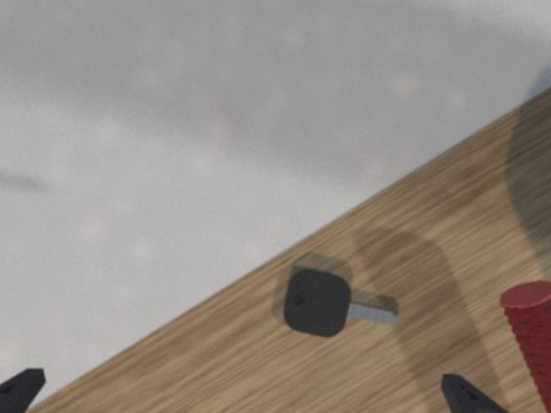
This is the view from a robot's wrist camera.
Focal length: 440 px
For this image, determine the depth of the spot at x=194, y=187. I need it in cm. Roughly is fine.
18 cm, roughly.
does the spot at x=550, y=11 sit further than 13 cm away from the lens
Yep
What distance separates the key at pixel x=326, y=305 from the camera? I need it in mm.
Estimated at 177 mm.
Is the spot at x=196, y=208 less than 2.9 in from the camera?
Nope
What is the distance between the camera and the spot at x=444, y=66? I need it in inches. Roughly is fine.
I'd estimate 7 in.
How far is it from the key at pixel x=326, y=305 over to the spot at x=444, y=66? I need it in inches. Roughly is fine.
I'd say 4 in.
